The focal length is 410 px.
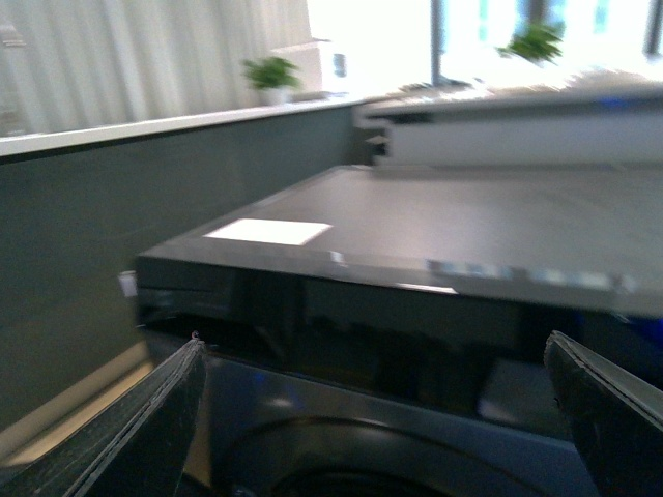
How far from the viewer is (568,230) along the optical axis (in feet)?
1.350

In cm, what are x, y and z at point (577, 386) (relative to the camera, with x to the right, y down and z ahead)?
(5.2, 2.9, 8.7)

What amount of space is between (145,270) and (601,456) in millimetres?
425

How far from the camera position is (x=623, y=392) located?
0.076 metres

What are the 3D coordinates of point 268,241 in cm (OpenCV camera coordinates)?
(-6.9, -1.3, 44.8)

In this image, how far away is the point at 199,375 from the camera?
0.318 ft

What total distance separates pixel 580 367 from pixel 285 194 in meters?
0.613

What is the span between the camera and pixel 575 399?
8.8 centimetres

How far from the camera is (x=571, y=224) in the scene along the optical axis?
1.399 feet

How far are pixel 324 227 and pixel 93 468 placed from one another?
16.93 inches

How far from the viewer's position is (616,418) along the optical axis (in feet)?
0.254

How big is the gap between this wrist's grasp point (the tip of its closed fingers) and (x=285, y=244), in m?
0.343

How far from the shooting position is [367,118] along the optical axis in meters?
0.818

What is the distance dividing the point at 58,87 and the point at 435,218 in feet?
5.792

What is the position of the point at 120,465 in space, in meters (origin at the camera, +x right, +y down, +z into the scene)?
(-0.035, 0.035, 0.068)

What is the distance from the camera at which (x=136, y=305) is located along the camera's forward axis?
0.454 metres

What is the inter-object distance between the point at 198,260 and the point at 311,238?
0.395ft

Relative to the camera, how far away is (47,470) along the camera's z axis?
0.206 feet
